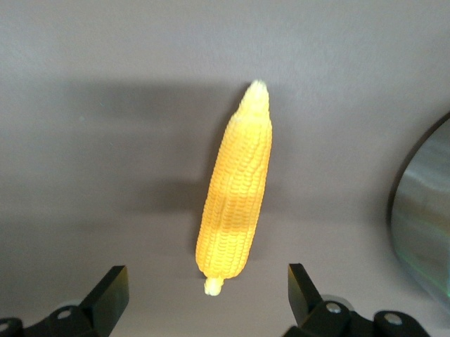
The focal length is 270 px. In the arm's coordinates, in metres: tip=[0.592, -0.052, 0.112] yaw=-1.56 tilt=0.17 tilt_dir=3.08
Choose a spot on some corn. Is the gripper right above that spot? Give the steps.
Corn: at (233, 203)
Going straight down, the gripper lands at: (213, 218)
Error right in the image ~ 0.017 m
Error up in the image ~ 0.016 m
Image right, in the arm's axes = (cos(yaw), sin(yaw)) = (cos(-1.56), sin(-1.56)) = (0.011, -1.000)
Image up, in the arm's axes = (-sin(yaw), cos(yaw)) = (1.000, 0.011)
Move = error right * image right + error up * image up = 0.017 * (0.011, -1.000) + 0.016 * (1.000, 0.011) = (0.016, -0.017) m
New position = tip + move = (0.592, -0.052) + (0.016, -0.017) = (0.608, -0.069) m
Length of the move = sqrt(0.016**2 + (-0.017)**2) = 0.023 m
Lined up (within 0.02 m)? 0.023 >= 0.02, so no
